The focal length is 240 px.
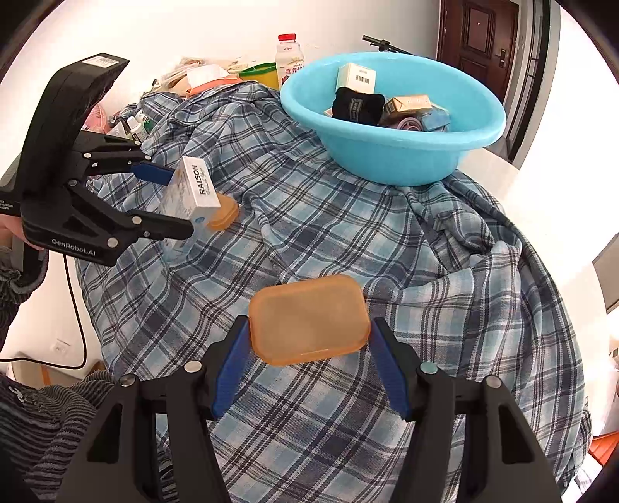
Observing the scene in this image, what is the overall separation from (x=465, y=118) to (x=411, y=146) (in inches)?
8.09

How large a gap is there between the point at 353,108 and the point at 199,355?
1.076 ft

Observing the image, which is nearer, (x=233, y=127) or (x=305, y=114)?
(x=305, y=114)

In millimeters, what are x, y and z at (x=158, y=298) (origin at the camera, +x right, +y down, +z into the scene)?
(-159, 41, 214)

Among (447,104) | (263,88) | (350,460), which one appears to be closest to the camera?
(350,460)

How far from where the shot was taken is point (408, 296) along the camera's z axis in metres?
0.184

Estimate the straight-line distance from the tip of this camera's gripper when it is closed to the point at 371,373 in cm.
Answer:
7.5

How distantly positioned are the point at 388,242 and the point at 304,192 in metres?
0.124

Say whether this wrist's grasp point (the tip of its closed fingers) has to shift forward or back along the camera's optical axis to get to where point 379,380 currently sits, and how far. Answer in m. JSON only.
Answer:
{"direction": "forward", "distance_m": 0.025}

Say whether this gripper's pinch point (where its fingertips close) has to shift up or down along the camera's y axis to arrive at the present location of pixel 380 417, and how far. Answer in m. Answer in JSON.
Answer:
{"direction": "down", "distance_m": 0.080}

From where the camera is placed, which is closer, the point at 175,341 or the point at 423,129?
the point at 175,341

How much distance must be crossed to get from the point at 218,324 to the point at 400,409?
0.561ft

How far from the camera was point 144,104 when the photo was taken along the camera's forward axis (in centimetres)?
40.6

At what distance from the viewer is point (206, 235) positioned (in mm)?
268

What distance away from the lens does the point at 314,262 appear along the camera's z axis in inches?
9.29

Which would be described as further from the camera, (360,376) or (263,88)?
(263,88)

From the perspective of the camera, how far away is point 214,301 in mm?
209

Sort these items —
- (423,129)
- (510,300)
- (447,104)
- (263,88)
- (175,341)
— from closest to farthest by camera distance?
(510,300), (175,341), (423,129), (447,104), (263,88)

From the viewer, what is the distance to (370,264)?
0.747 ft

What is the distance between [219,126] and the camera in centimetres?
34.6

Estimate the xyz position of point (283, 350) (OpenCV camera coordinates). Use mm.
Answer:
(-12, 43, 107)

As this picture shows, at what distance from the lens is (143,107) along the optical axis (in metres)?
0.404

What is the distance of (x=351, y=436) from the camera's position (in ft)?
0.476

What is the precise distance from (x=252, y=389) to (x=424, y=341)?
0.501 feet

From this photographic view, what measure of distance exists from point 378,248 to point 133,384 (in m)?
0.235

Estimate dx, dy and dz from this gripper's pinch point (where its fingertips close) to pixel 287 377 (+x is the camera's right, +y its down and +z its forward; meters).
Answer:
(-0.018, 0.059, 0.048)

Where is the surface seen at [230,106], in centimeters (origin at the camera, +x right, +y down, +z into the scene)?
(-13.9, -27.2, 34.4)
